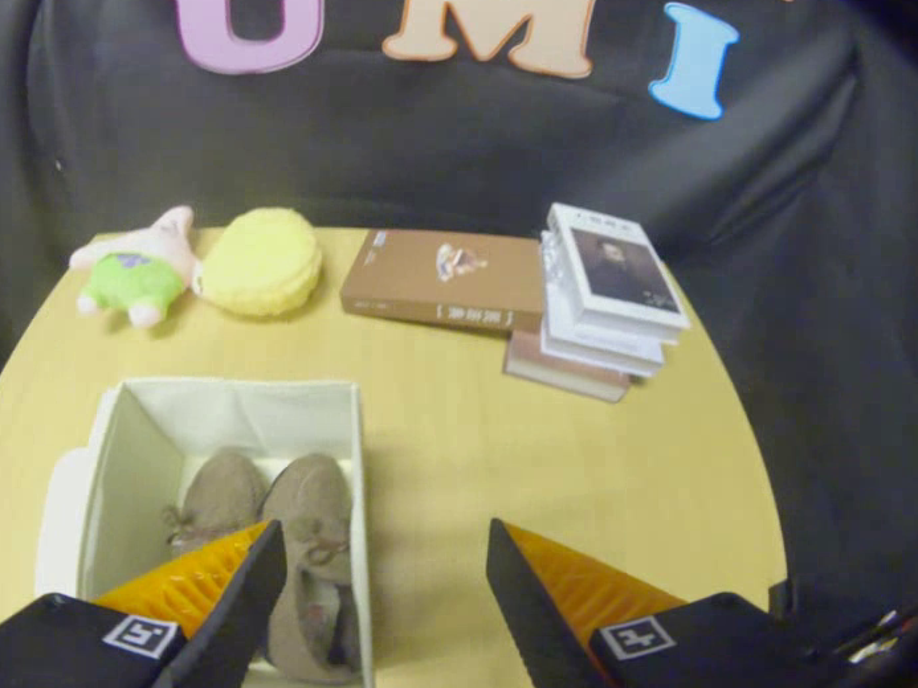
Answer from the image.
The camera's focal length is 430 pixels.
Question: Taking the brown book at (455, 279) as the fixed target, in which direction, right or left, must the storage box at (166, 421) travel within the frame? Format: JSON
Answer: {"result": "right"}

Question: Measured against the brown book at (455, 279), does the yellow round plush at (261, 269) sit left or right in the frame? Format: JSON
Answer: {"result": "left"}

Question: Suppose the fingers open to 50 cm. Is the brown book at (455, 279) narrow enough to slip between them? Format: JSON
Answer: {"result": true}

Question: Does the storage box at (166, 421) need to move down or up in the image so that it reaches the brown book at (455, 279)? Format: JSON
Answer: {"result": "up"}

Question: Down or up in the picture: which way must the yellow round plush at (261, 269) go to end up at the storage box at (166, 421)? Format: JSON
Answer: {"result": "down"}

